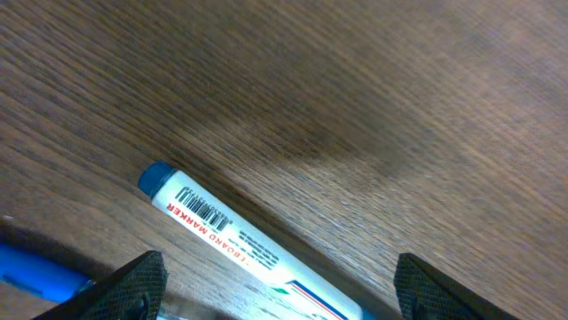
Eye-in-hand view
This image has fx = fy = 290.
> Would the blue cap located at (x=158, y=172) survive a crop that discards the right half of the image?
yes
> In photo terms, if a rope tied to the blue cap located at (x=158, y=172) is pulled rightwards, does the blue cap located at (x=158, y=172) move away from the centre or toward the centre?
toward the centre
